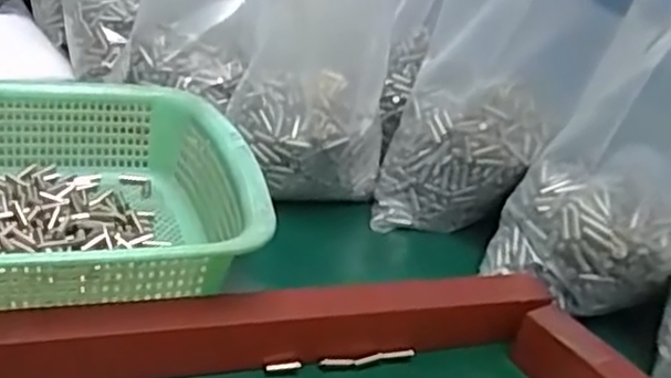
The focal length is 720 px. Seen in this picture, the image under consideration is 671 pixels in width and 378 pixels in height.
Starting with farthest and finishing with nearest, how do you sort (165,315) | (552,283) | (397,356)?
(552,283), (397,356), (165,315)

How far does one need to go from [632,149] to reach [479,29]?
5.41 inches

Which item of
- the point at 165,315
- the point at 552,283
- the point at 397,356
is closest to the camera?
the point at 165,315

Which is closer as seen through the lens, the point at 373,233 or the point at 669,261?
the point at 669,261

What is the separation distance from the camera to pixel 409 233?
1.993 ft

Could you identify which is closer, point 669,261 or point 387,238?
point 669,261

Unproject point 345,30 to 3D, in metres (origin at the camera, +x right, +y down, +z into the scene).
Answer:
(0.007, -0.128, 0.588)

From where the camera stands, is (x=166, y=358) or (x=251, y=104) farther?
(x=251, y=104)

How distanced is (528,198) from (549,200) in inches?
0.71

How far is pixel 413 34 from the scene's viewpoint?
0.657 m

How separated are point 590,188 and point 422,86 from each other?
15.7 cm

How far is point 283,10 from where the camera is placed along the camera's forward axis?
58.0 centimetres

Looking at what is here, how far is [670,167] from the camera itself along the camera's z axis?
515 mm

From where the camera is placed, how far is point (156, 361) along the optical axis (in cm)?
39.4

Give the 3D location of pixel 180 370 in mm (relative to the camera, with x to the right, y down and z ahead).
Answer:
(-88, 104, 407)

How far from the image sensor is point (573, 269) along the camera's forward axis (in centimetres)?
51.6

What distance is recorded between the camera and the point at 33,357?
0.356m

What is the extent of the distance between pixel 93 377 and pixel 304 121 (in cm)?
25.3

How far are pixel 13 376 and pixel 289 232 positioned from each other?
27.5 centimetres

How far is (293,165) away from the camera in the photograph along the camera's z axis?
1.839 ft

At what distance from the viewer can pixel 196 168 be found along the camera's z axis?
1.831ft

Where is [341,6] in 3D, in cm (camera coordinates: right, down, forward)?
(0.3, -14.6, 58.2)

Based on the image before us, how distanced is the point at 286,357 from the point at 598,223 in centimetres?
21.9
